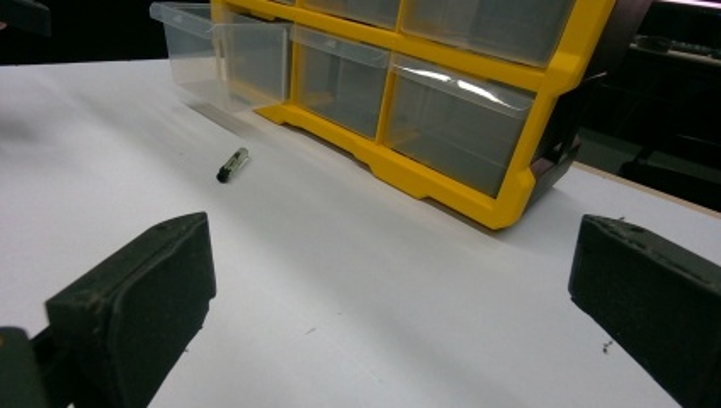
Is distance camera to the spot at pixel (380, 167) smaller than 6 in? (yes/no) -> No
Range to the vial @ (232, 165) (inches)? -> 12.1 in from the camera.
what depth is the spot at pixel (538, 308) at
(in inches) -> Looks like 8.7 in.
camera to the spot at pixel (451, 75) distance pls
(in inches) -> Its depth is about 10.3 in.
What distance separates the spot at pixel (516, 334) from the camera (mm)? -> 203 mm or so.
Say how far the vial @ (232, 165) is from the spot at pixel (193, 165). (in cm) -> Around 3.6 cm.
